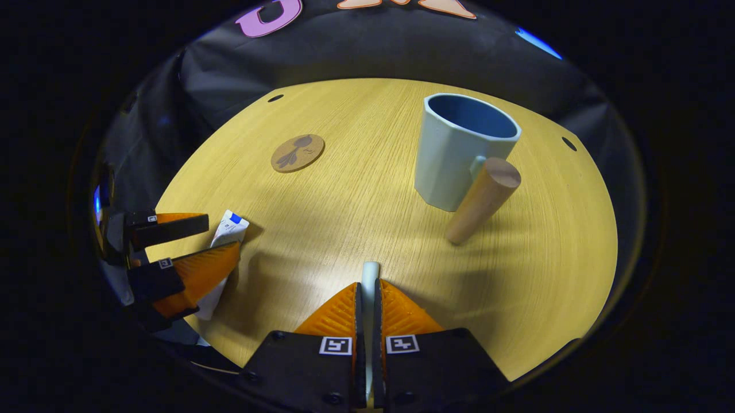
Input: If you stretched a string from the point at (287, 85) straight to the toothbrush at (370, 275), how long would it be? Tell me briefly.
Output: They're about 71.1 cm apart.
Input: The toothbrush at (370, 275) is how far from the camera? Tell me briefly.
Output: 13.9 cm.
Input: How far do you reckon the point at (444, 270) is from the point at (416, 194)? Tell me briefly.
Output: Straight line: 8.9 cm.
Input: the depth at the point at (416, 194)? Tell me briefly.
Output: Maybe 18.2 cm.
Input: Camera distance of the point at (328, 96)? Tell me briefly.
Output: Maybe 34.3 cm.
